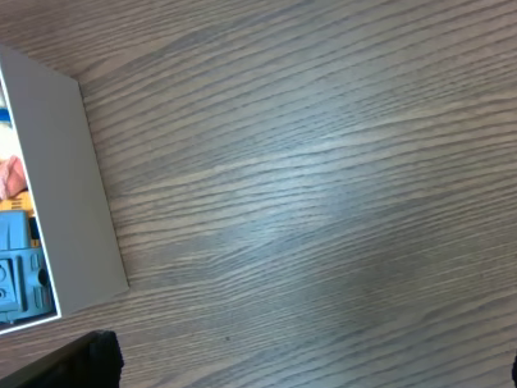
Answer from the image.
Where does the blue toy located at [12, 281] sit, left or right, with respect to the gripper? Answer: left
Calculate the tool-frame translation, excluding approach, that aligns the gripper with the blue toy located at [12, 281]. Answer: left 213 millimeters, then down 100 millimeters
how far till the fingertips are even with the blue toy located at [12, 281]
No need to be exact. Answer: 169 millimeters
